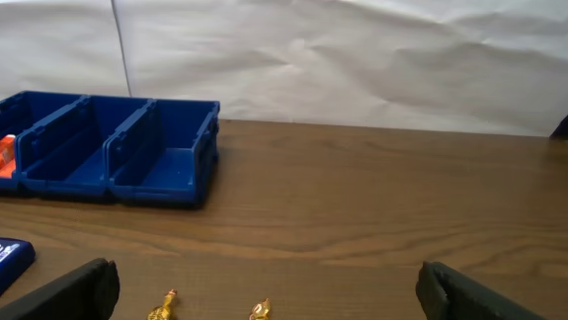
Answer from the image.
**Please compute the straight-line distance between the gold candies near (162, 316) and the white backdrop near (353, 50). Reply in plain English.**
The distance of the gold candies near (162, 316) from the white backdrop near (353, 50) is about 19.1 inches.

**The surface at (427, 37) from the surface at (383, 311), distance? Reply in plain English.**
As the crow flies, the surface at (427, 37) to the surface at (383, 311) is 17.8 inches.

**From the viewpoint of this shot, is the gold candies near (162, 316) under 20 inches away? (yes/no)**
Yes

**I want to know how far the surface at (427, 37) is from the camera. Reply in plain English.**
From where the picture was taken, the surface at (427, 37) is about 21.4 inches away.

**Taking the surface at (51, 152) as the closer one, how much farther is the white backdrop near (353, 50)? Reply in plain English.**
The depth of the white backdrop near (353, 50) minus the depth of the surface at (51, 152) comes out to 6.9 inches.

**Depth to the surface at (383, 311), please. Reply in plain English.**
Seen from the camera, the surface at (383, 311) lies at a depth of 11.0 inches.

**What's the distance between the surface at (51, 152) and the surface at (473, 88)? Reply in plain English.**
In the real scene, the surface at (51, 152) and the surface at (473, 88) are separated by 26.3 inches, point to point.

